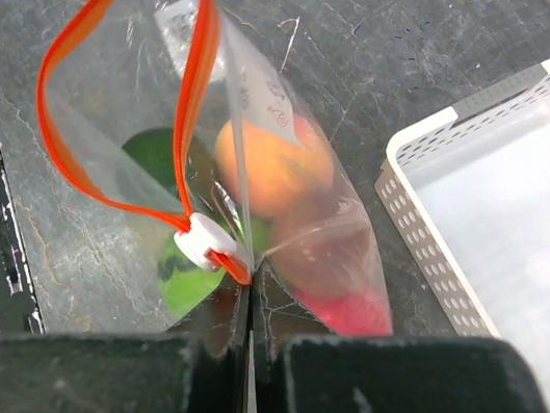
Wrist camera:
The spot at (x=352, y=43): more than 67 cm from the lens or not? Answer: No.
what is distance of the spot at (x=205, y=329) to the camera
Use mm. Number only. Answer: 79
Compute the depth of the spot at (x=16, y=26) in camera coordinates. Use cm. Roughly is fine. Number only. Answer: 42
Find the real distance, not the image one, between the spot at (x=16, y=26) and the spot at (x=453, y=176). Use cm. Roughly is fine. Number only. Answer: 48
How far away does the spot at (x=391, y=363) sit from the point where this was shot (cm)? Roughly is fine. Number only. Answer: 3
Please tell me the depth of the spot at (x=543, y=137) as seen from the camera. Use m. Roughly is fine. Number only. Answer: 0.39
